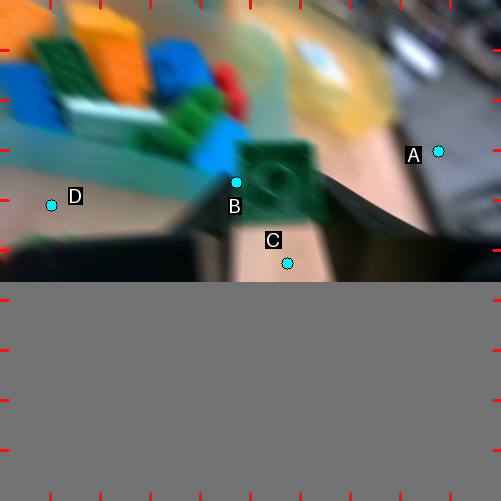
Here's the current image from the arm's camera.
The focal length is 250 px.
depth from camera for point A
8.3 feet
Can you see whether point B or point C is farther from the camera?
point C
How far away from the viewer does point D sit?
0.5 feet
